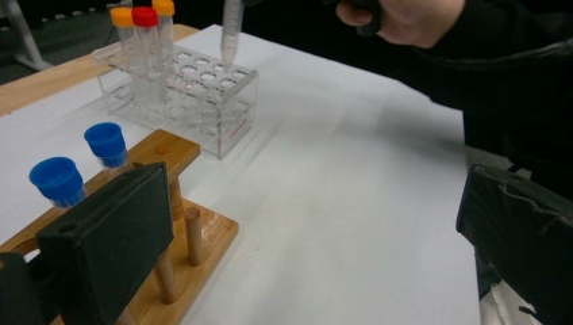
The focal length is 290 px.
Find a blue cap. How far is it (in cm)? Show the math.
Location: (54, 175)
Edges: (47, 159), (64, 198)
Apparent span = √((64 - 47)² + (198 - 159)²) = 43 px
Actual span ≈ 1.9 cm
Depth = focal length × actual span / apparent span = 290 × 1.9 / 43 = 12.8 cm
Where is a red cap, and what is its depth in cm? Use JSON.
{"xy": [143, 15], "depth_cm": 25.4}
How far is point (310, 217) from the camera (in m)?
0.279
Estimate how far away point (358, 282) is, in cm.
23.7
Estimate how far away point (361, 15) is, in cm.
28.0
